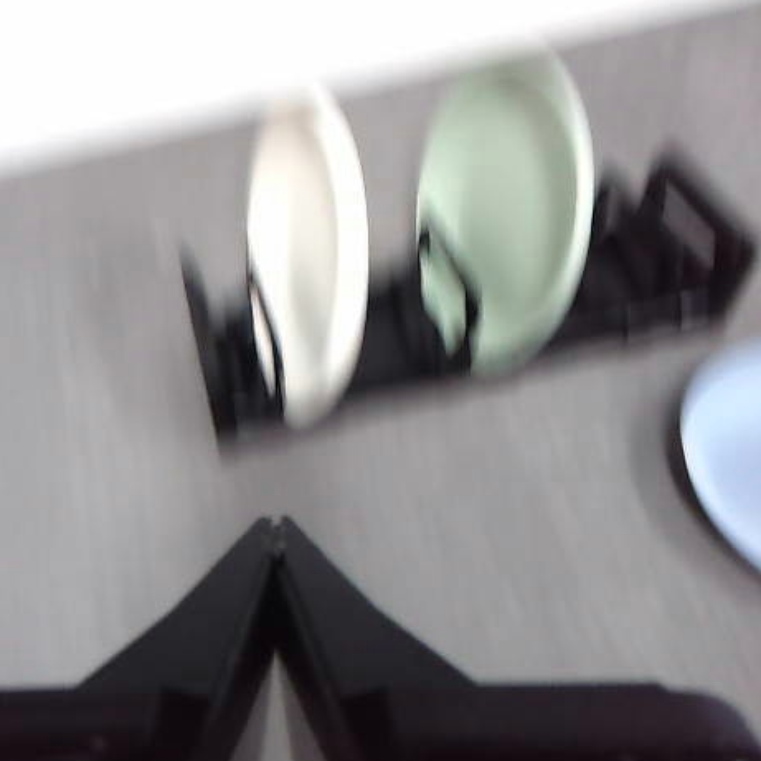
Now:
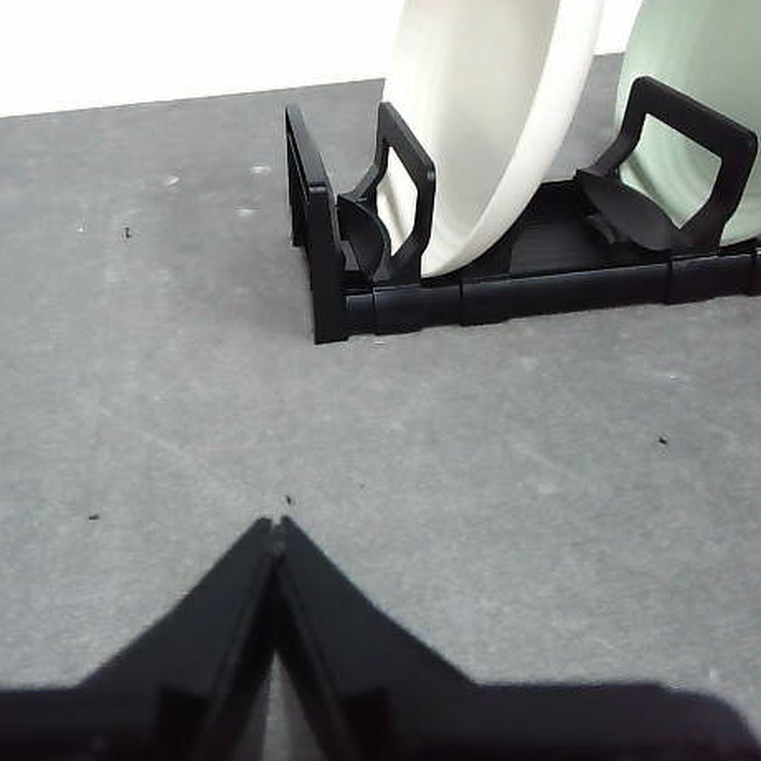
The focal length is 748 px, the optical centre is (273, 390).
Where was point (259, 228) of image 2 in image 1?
[167, 320]
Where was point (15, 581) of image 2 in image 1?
[66, 655]
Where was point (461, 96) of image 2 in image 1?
[299, 257]
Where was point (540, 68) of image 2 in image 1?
[330, 330]
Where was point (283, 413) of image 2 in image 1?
[203, 512]
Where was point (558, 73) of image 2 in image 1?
[338, 342]
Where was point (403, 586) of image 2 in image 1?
hidden
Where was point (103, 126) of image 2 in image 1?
[22, 197]
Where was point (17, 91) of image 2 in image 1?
out of view
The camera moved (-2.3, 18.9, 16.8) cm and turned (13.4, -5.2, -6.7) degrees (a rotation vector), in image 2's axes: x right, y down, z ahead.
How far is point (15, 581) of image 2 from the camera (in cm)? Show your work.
Same point in image 1: (66, 655)
Lens distortion: small
With the camera's turn undone = (66, 655) rotated by (-13.4, 5.2, 6.7) degrees = (75, 838)
Shift in y = 838 - 581 = 257 px
Pixels from centre = 838 - 390 = 448 px
Depth = (focal length * move down - pixels from centre * move ahead) / shift = (748 * 18.9 - 448 * 16.8) / 257 = (14137.2 - 7526.4) / 257 = 6610.8 / 257 = 25.7 cm
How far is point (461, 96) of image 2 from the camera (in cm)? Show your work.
Same point in image 1: (299, 257)
Lens distortion: small
With the camera's turn undone = (299, 257) rotated by (-13.4, 5.2, 6.7) degrees = (372, 441)
Shift in y = 441 - 96 = 345 px
Pixels from centre = 441 - 390 = 51 px
Depth = (focal length * move down - pixels from centre * move ahead) / shift = (748 * 18.9 - 51 * 16.8) / 345 = (14137.2 - 856.8) / 345 = 13280.4 / 345 = 38.5 cm
